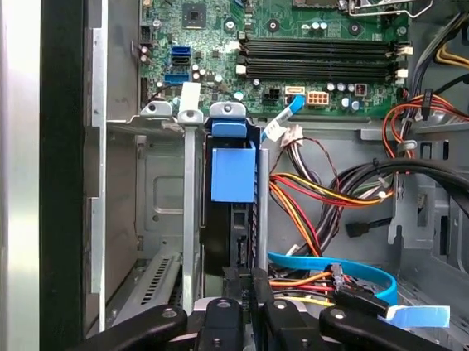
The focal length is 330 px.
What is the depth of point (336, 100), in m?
0.298
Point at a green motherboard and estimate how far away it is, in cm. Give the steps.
Location: (253, 23)
Endpoints: (141, 35), (407, 35)
Span in the image = 407 − 141 = 266 px
True span ≈ 24.0 cm
Distance = focal length × true span ÷ span in the image = 330 × 24.0 ÷ 266 = 29.8 cm
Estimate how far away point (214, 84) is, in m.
0.295
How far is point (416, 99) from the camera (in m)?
0.274
